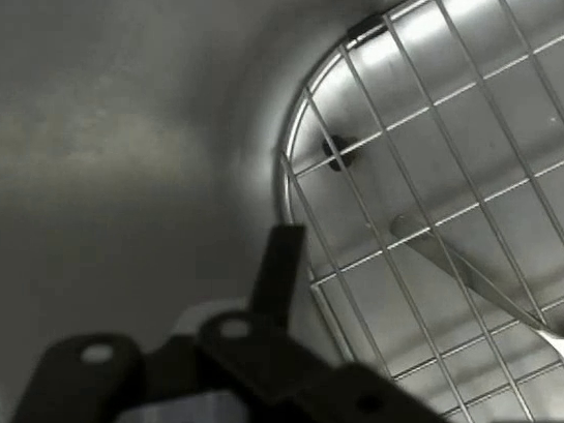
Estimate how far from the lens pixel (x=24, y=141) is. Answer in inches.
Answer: 9.9in
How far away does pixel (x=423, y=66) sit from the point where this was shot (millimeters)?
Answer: 379mm
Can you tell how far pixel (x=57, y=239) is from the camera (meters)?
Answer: 0.265m
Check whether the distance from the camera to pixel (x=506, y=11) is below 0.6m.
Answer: Yes
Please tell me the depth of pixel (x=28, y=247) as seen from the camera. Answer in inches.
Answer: 9.9in
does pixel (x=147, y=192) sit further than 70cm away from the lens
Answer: No
